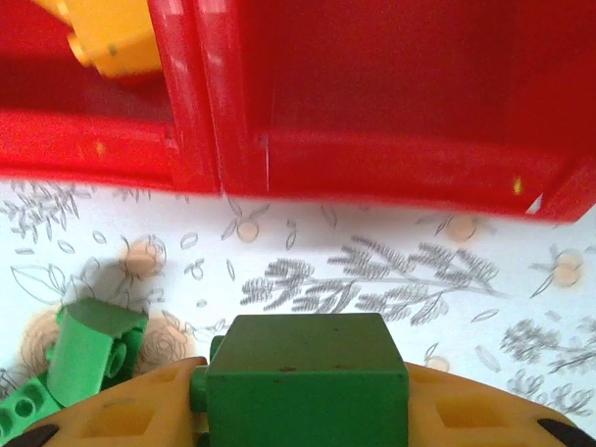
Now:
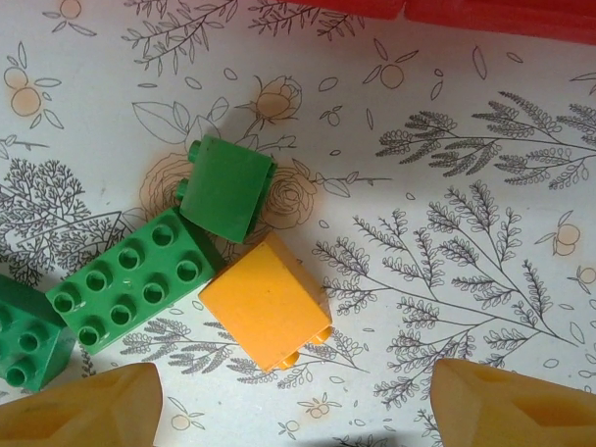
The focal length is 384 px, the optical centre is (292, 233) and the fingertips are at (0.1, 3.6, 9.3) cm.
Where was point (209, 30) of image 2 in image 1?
[78, 200]
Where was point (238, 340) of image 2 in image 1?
out of view
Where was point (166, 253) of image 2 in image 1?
[27, 423]
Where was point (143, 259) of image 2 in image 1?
[8, 429]
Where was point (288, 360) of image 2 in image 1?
out of view
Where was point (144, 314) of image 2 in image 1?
out of view
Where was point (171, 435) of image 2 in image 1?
out of view
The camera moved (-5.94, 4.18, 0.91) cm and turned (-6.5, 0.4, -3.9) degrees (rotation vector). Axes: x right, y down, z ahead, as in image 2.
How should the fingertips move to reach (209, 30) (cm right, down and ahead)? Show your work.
In image 1: (78, 200)
Lens distortion: small
Without the rotation = (78, 200) rotated by (6.5, -0.4, 3.9) degrees = (75, 140)
Disparity in x = 75 − 209 = -134 px
Pixels from centre = 75 − 292 = -217 px
Depth = (focal length × move right − pixels from centre × move ahead) / disparity = (384 × (-5.94) − (-217) × 0.91) / (-134) = (-2280.96 − (-197.47)) / (-134) = -2083.49 / (-134) = 15.5 cm
Right of the camera = (x − centre x) × depth / focal length = (209 − 292) × 15.5 / 384 = -3.4 cm
Down from the camera = (y − centre y) × depth / focal length = (30 − 233) × 15.5 / 384 = -8.2 cm
From the fingertips = (right, down, depth) − fingertips = (-3.4, -8.2, 15.5) − (0.1, 3.6, 9.3) = (-3.5, -11.8, 6.2) cm
If I closed now, would that point be between the fingertips? no
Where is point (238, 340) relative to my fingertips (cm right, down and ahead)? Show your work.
In image 1: out of view, so can't triangulate
Depth ≈ 13.8 cm
Right of the camera = (x − centre x) × depth / focal length = (238 − 292) × 13.8 / 384 = -1.9 cm
Down from the camera = (y − centre y) × depth / focal length = (340 − 233) × 13.8 / 384 = 3.8 cm
From the fingertips = (right, down, depth) − fingertips = (-1.9, 3.8, 13.8) − (0.1, 3.6, 9.3) = (-2.0, 0.2, 4.5) cm
If I closed now, would that point be between the fingertips? no
